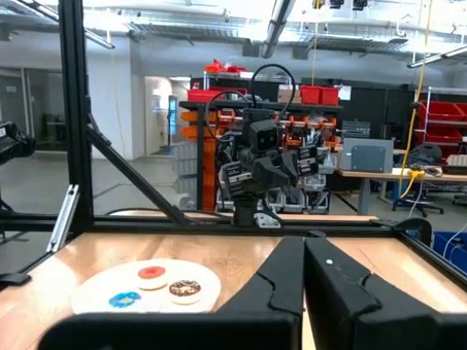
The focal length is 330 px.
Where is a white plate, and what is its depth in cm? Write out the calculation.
Position in the image: (115, 281)
Edge pixels: (79, 287), (220, 285)
Size in the image = √((220 − 79)² + (287 − 285)²) = 141 px
Actual size ≈ 19.7 cm
Distance from the camera = focal length × actual size / size in the image = 330 × 19.7 / 141 = 46.1 cm
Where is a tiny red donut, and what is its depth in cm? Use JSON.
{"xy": [152, 272], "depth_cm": 52.6}
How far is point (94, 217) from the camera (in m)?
0.74
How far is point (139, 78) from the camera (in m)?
4.96
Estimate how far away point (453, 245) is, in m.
2.49
